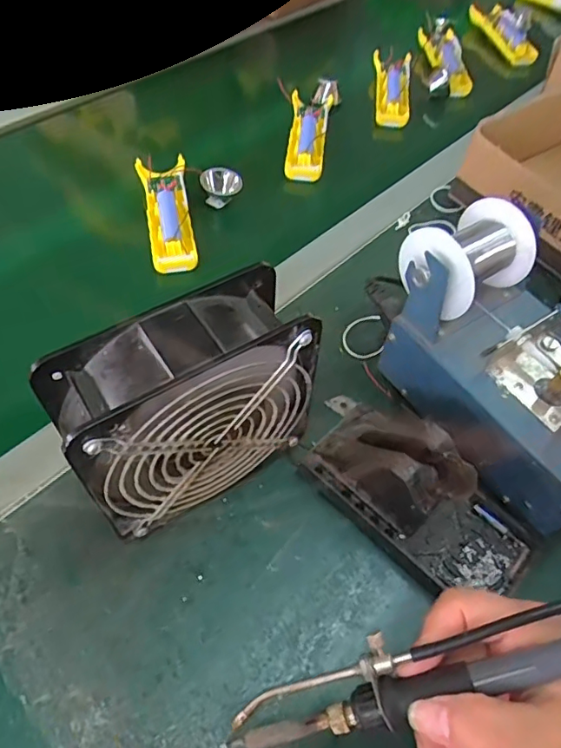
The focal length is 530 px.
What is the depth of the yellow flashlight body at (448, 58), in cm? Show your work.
Opposite edges: (422, 27), (455, 98)
True size ≈ 11.6 cm
Size in the image = √((455 − 422)² + (98 − 27)²) = 78 px
Distance = focal length × true size ÷ size in the image = 530 × 11.6 ÷ 78 = 78.8 cm
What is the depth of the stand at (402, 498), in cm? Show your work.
Opposite edges: (339, 422), (515, 586)
True size ≈ 16.2 cm
Size in the image = √((515 − 339)² + (586 − 422)²) = 241 px
Distance = focal length × true size ÷ size in the image = 530 × 16.2 ÷ 241 = 35.6 cm
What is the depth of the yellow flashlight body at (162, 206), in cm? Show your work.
Opposite edges: (178, 155), (194, 270)
True size ≈ 11.8 cm
Size in the image = √((194 − 178)² + (270 − 155)²) = 116 px
Distance = focal length × true size ÷ size in the image = 530 × 11.8 ÷ 116 = 53.9 cm
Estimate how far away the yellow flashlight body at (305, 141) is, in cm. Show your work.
Opposite edges: (297, 90), (286, 178)
True size ≈ 10.8 cm
Size in the image = √((297 − 286)² + (178 − 90)²) = 89 px
Distance = focal length × true size ÷ size in the image = 530 × 10.8 ÷ 89 = 64.3 cm
